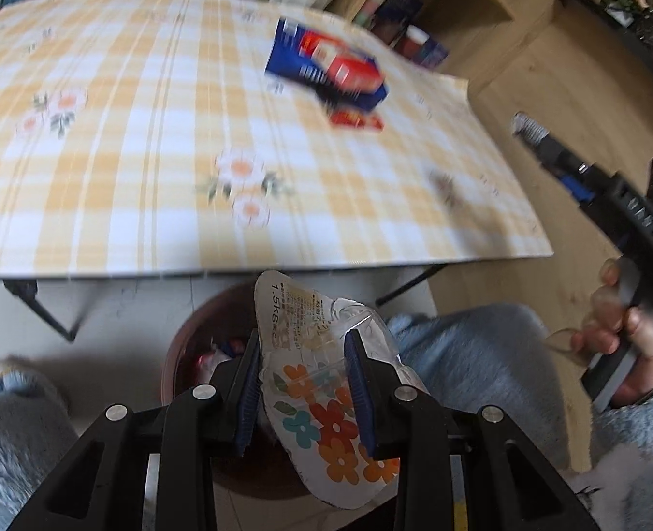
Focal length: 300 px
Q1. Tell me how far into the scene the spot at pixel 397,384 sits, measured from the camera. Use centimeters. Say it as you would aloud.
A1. nine centimetres

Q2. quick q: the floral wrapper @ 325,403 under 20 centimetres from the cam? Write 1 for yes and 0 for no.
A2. 1

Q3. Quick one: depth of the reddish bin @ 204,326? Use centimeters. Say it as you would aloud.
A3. thirty-one centimetres

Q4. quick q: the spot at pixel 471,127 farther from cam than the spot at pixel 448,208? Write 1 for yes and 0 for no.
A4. 1

